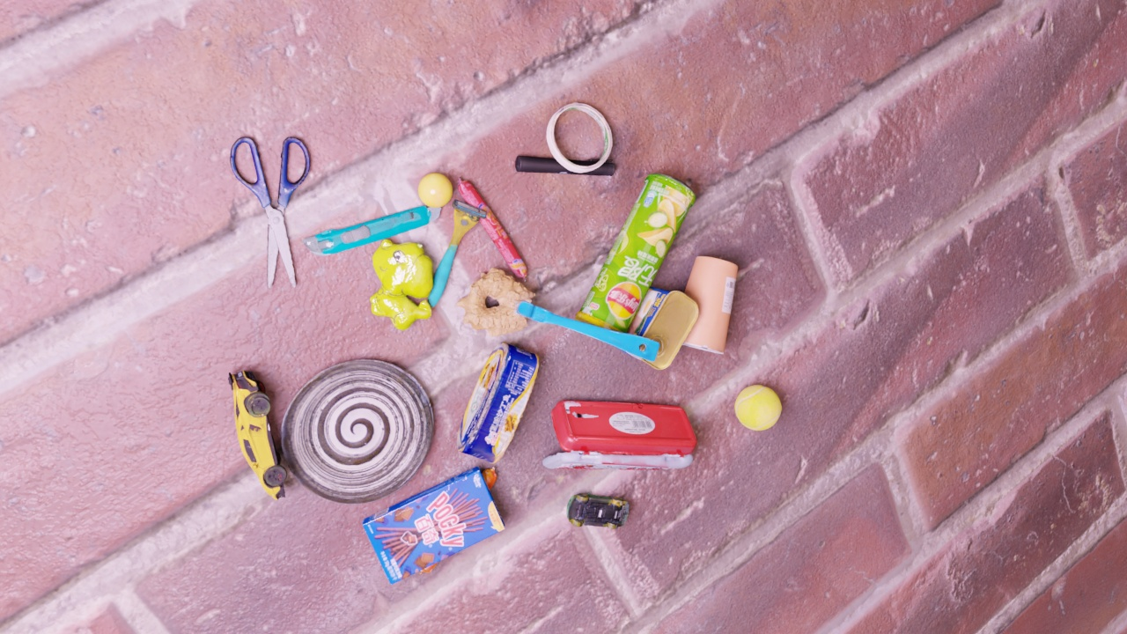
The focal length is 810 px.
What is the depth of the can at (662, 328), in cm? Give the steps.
Edge pixels: (681, 291), (643, 360)
Real size parallel to the image plane ≈ 10.4 cm
Size in the image = √((681 − 643)² + (360 − 291)²) = 79 px
Depth = focal length × real size / size in the image = 810 × 10.4 / 79 = 106.6 cm
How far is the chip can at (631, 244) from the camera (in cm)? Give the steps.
Edge pixels: (675, 179), (600, 326)
Real size parallel to the image plane ≈ 21.4 cm
Size in the image = √((675 − 600)² + (326 − 179)²) = 165 px
Depth = focal length × real size / size in the image = 810 × 21.4 / 165 = 105.1 cm
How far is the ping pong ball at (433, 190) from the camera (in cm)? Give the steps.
Edge pixels: (417, 190), (453, 190)
Real size parallel to the image plane ≈ 4.2 cm
Size in the image = 453 − 417 = 36 px
Depth = focal length × real size / size in the image = 810 × 4.2 / 36 = 94.5 cm
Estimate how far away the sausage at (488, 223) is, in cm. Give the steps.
Edge pixels: (460, 179), (526, 276)
Real size parallel to the image plane ≈ 14.5 cm
Size in the image = √((526 − 460)² + (276 − 179)²) = 117 px
Depth = focal length × real size / size in the image = 810 × 14.5 / 117 = 100.4 cm
